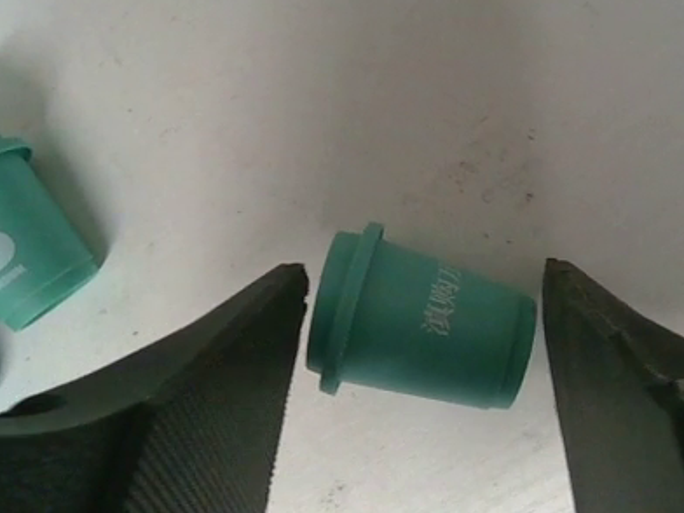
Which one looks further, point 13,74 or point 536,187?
point 13,74

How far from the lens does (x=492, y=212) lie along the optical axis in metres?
0.15

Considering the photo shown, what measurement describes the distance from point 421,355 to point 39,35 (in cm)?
13.1

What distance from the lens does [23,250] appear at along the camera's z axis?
16.9cm

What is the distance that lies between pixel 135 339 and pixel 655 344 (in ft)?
0.46

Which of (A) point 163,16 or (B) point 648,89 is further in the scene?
(A) point 163,16

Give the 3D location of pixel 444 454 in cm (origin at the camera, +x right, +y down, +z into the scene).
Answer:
(2.5, 4.7, 16.6)

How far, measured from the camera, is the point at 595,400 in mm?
103

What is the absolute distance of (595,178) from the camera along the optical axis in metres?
0.14

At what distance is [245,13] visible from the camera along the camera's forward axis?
0.16 metres

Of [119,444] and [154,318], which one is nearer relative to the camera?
[119,444]

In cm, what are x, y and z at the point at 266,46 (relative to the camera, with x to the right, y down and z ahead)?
(-1.8, -5.0, 16.1)

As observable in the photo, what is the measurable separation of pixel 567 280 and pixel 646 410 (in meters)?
0.05

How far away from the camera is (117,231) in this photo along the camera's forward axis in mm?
186

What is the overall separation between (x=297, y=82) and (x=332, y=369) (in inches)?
2.68

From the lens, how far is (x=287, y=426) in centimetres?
18.0

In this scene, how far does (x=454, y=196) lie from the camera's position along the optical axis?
0.15 metres

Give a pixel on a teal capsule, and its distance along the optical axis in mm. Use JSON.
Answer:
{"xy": [421, 321], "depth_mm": 131}
